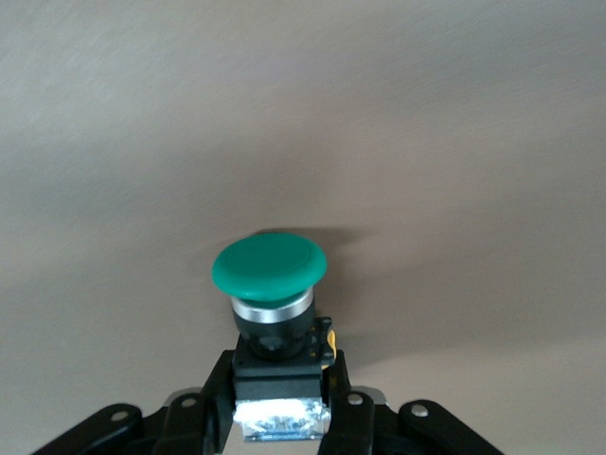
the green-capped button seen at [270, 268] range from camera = 11.6 centimeters
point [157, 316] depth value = 16.0 centimeters
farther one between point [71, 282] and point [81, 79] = Point [71, 282]
